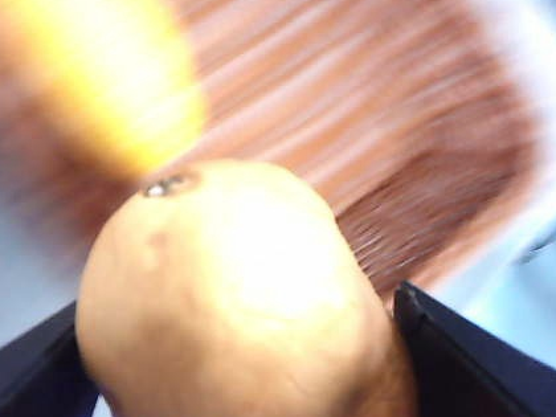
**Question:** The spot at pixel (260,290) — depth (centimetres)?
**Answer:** 10.2 cm

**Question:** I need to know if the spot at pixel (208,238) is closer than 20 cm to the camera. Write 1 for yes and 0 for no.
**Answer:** 1

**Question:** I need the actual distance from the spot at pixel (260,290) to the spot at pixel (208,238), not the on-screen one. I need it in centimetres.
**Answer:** 1.3 cm

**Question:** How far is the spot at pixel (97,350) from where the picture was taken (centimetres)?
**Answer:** 11.1 cm

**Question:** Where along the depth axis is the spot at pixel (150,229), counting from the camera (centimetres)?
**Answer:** 10.8 cm

